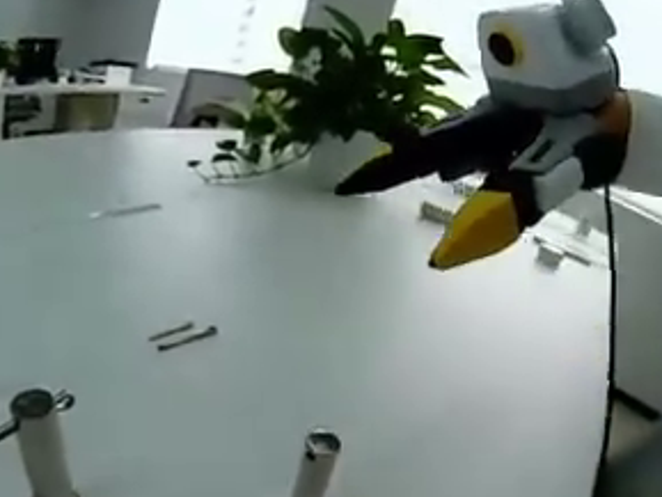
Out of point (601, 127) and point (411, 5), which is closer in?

point (601, 127)

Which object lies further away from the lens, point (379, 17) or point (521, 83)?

point (379, 17)

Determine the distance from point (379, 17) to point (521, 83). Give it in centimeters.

about 270.8 cm

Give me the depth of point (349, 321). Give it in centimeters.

about 42.9 cm

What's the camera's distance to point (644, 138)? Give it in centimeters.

about 26.5 cm

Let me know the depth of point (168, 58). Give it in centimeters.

about 386.7 cm

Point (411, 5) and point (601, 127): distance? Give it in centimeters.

about 271.6 cm

